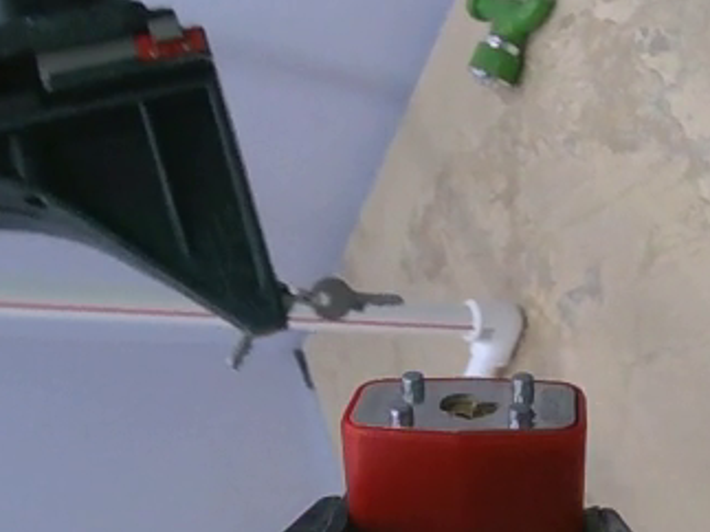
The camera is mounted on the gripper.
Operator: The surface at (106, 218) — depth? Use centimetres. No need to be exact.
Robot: 31
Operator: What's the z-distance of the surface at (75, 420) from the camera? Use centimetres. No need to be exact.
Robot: 103
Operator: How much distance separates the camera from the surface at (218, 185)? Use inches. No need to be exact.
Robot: 12
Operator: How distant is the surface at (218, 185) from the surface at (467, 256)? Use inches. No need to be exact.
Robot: 21
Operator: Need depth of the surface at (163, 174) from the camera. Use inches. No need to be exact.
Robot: 12
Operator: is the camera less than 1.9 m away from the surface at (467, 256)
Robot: yes
